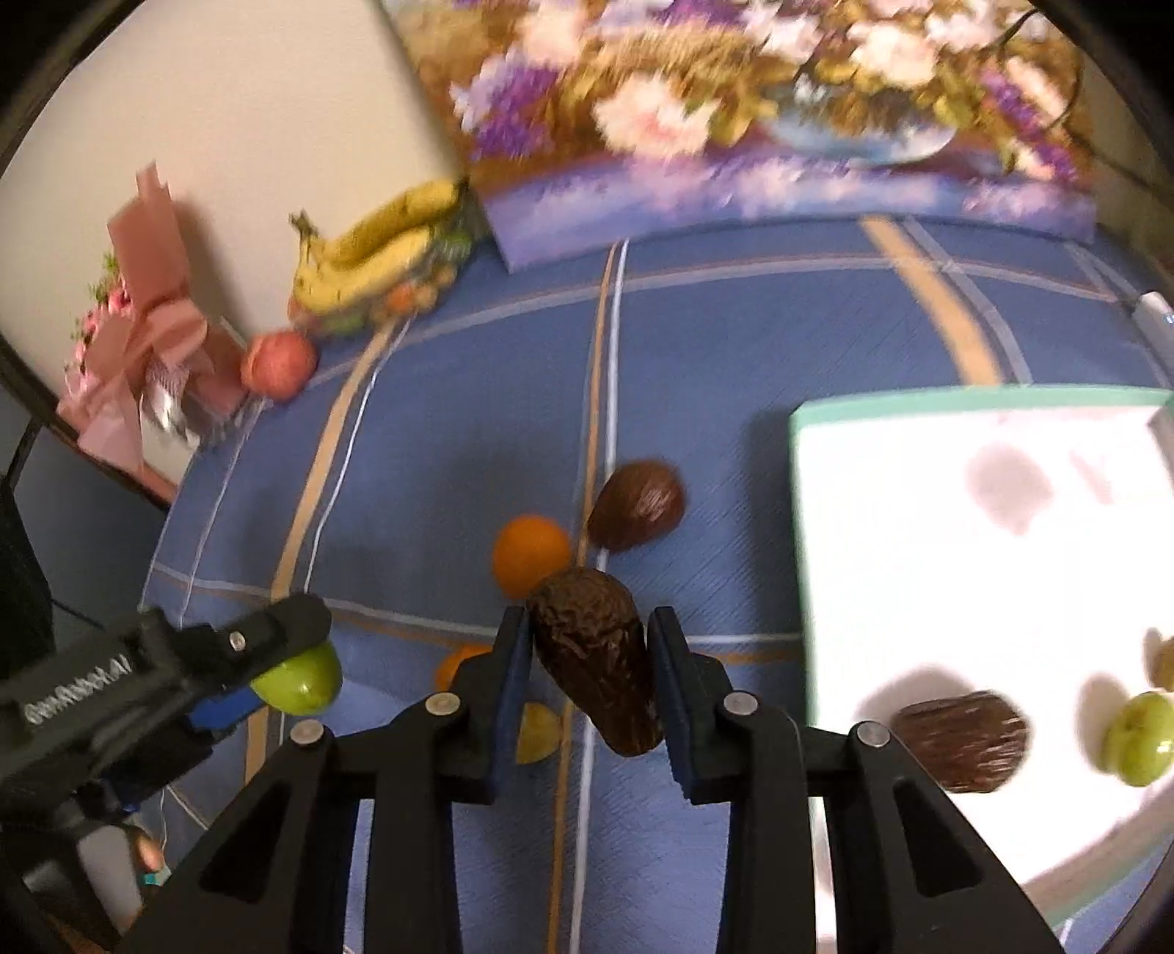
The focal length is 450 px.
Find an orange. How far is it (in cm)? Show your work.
Position in the image: (532, 548)
Endpoints: (494, 575), (560, 528)
Size in pixels = √((560 − 494)² + (575 − 528)²) = 81 px
Actual size ≈ 3.3 cm
Distance = focal length × actual size / size in pixels = 450 × 3.3 / 81 = 18.3 cm
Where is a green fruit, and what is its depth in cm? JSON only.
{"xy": [307, 680], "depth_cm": 11.5}
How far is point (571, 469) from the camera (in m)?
0.22
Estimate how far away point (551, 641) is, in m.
0.12
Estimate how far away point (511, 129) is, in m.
0.24
